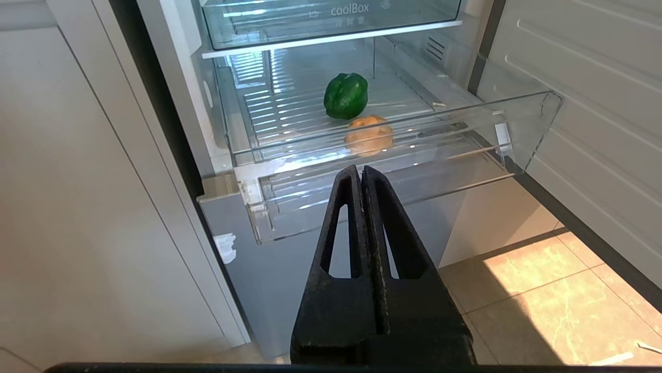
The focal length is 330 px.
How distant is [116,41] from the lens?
18.20 inches

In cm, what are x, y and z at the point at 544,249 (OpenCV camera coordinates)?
(88.7, 27.0, 138.3)

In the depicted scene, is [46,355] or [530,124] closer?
[530,124]

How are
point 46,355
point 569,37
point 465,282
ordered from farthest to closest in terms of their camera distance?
point 465,282, point 46,355, point 569,37

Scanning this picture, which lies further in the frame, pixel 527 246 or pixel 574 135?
pixel 527 246

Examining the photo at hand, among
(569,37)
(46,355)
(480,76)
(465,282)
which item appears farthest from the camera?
(465,282)

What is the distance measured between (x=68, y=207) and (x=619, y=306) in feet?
5.566

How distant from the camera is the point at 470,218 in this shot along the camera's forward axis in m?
1.045

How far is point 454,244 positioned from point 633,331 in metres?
0.695

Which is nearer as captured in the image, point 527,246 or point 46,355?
point 46,355

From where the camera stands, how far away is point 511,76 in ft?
1.734

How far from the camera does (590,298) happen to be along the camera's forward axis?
1234mm

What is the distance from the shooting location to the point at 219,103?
56.1cm

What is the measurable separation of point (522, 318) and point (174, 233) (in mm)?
1186

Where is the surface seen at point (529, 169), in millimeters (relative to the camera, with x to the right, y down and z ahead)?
(321, -26, 539)

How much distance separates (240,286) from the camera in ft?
2.553

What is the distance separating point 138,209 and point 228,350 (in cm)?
72.3

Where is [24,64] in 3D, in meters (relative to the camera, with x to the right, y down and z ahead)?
(-0.410, -0.160, 0.445)

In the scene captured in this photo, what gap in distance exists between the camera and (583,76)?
421mm

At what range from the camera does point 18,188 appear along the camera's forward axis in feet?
1.804

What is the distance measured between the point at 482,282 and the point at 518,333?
21.0cm

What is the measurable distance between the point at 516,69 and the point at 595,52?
0.126m

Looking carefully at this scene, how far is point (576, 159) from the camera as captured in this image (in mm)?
456
